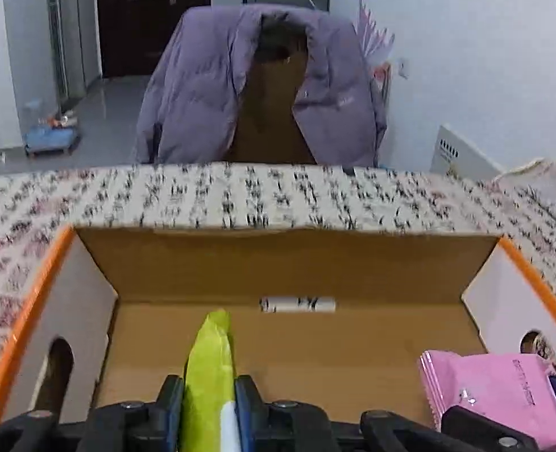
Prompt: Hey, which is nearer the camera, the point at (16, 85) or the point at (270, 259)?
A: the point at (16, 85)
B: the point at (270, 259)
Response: B: the point at (270, 259)

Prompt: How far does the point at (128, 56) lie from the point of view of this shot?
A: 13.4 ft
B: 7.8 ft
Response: A: 13.4 ft

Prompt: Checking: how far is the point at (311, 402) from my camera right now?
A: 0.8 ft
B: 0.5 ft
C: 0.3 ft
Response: A: 0.8 ft

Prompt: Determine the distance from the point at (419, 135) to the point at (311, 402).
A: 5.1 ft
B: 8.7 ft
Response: A: 5.1 ft

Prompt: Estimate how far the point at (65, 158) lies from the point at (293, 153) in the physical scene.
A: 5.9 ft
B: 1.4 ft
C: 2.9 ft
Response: A: 5.9 ft

